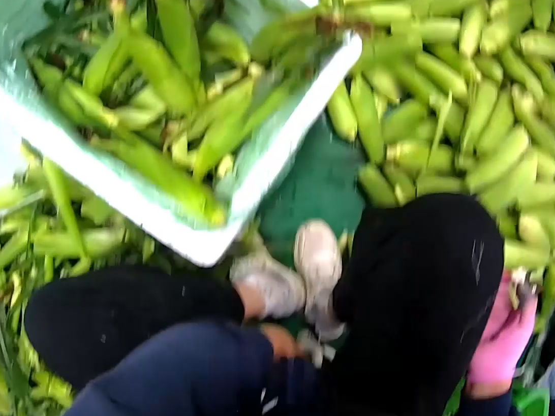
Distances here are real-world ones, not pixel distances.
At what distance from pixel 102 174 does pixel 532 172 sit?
78.8cm

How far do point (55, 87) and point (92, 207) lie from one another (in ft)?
0.864

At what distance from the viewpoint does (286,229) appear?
729mm

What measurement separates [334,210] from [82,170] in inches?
21.57

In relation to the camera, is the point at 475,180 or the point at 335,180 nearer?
the point at 475,180

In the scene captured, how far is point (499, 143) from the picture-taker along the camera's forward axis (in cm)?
52.9

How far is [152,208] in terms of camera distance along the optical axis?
38.2 cm

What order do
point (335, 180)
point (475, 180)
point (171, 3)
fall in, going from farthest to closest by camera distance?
point (335, 180), point (475, 180), point (171, 3)

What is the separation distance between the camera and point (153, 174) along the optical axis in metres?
0.446

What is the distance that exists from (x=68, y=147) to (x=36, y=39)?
0.327 meters

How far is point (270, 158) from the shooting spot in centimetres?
44.0

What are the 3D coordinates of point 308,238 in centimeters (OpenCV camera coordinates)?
(6.5, 6.3, 64.4)

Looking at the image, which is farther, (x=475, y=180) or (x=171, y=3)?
(x=475, y=180)

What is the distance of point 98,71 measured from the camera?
44.2cm

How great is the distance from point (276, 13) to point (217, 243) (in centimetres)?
36.1

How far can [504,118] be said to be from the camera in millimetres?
528

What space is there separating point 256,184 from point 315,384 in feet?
0.928

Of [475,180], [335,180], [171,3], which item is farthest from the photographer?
[335,180]

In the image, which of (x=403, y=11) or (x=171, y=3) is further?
(x=403, y=11)

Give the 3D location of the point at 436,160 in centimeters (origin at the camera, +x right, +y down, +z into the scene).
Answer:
(35.9, -10.8, 63.2)

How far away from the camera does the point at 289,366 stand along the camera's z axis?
39.3cm

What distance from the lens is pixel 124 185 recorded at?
0.359 m

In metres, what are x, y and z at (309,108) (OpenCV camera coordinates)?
(0.049, -0.148, 0.449)
